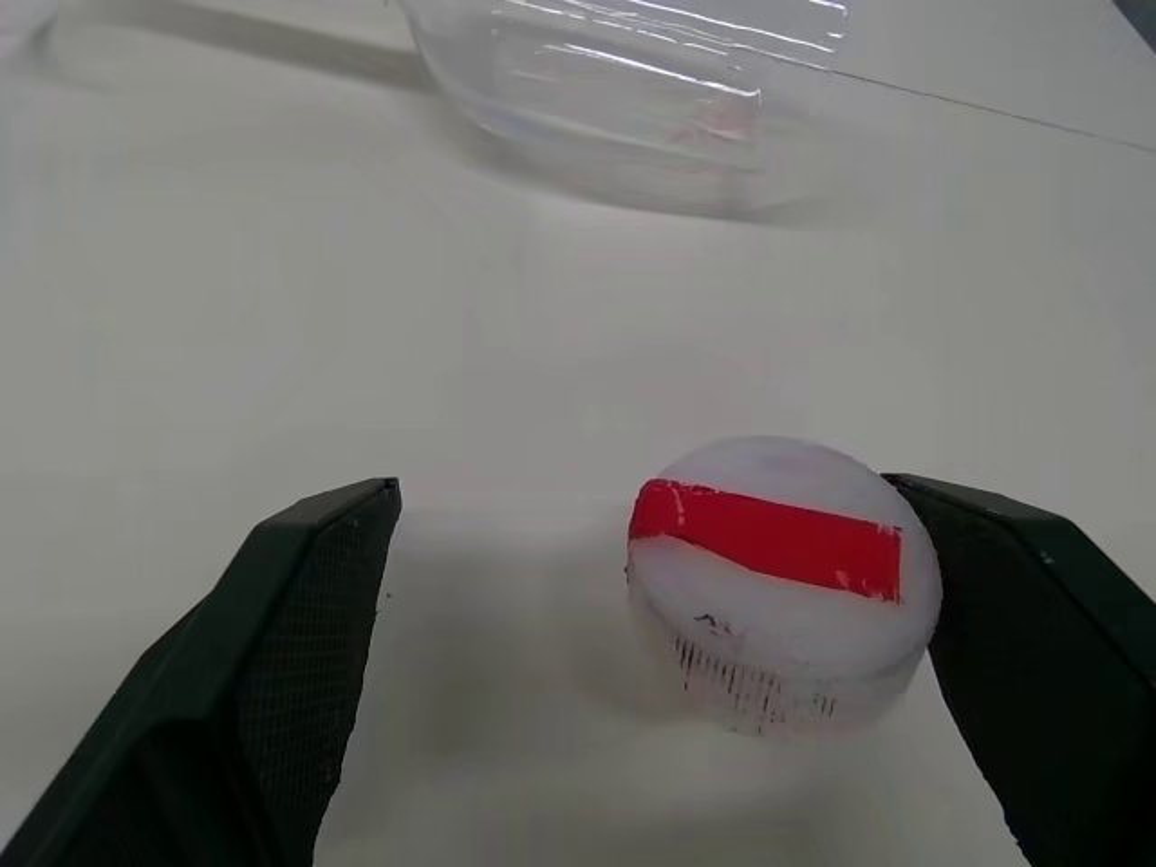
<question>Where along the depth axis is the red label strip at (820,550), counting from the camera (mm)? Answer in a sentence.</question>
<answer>The distance between the lens and the red label strip at (820,550) is 78 mm.</answer>
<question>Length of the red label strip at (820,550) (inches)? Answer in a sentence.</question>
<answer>Taking its longest dimension, the red label strip at (820,550) measures about 1.2 in.</answer>
